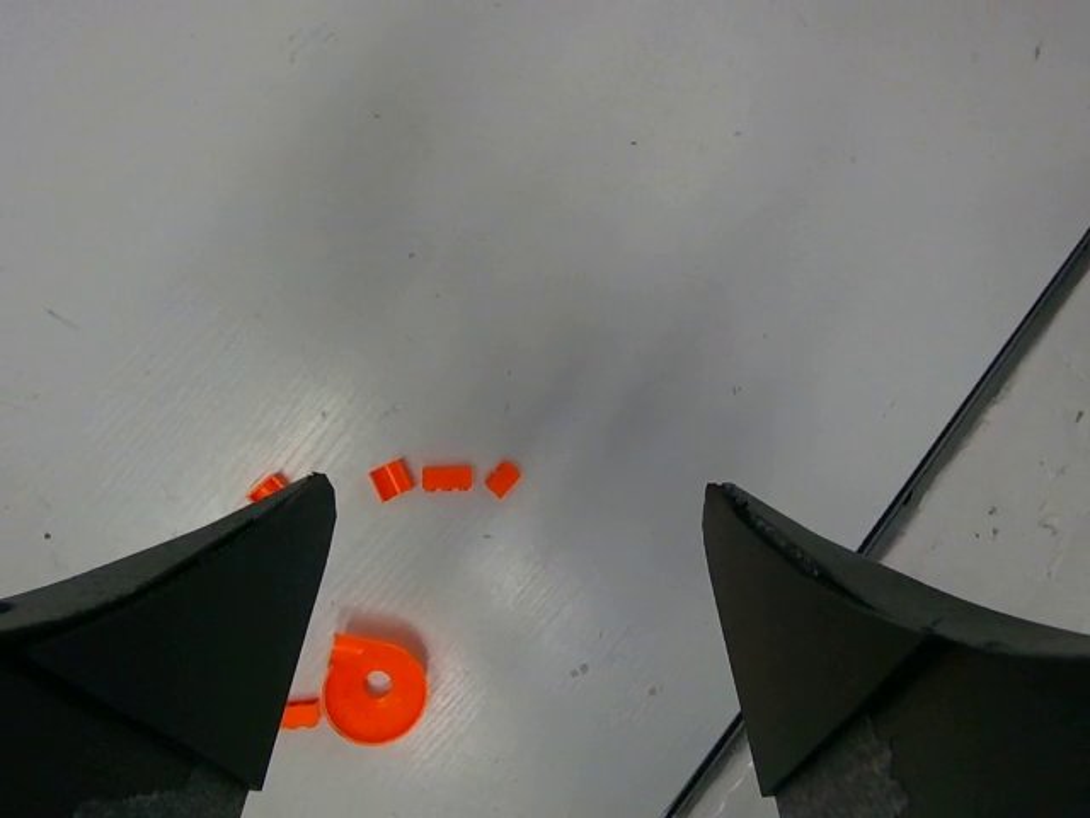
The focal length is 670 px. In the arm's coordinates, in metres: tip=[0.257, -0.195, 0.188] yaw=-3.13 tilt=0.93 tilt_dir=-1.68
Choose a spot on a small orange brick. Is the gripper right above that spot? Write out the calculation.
Small orange brick: at (504, 476)
Where the gripper would land: (477, 463)
Error right in the image ≈ 0.013 m
Error up in the image ≈ -0.006 m
Image right, in the arm's axes = (cos(yaw), sin(yaw)) = (cos(-3.13), sin(-3.13)) = (-1.000, -0.012)
Image up, in the arm's axes = (-sin(yaw), cos(yaw)) = (0.012, -1.000)
Move = error right * image right + error up * image up = 0.013 * (-1.000, -0.012) + (-0.006) * (0.012, -1.000) = (-0.013, 0.006) m
Target = tip + move = (0.257, -0.195) + (-0.013, 0.006) = (0.244, -0.189) m
Length of the move = sqrt((-0.013)^2 + 0.006^2) = 0.014 m
Lined up (within 0.02 m)? 0.014 < 0.02, so yes
